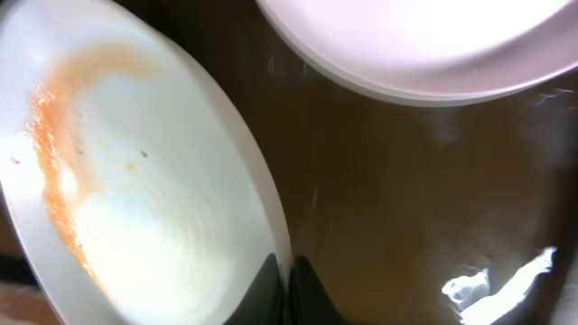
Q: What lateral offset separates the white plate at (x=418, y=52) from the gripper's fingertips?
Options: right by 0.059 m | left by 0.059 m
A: right by 0.059 m
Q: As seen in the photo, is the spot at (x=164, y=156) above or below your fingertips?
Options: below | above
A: above
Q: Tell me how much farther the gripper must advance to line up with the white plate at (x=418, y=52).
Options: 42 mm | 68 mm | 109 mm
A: 68 mm
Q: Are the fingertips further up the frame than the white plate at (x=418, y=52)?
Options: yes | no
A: no
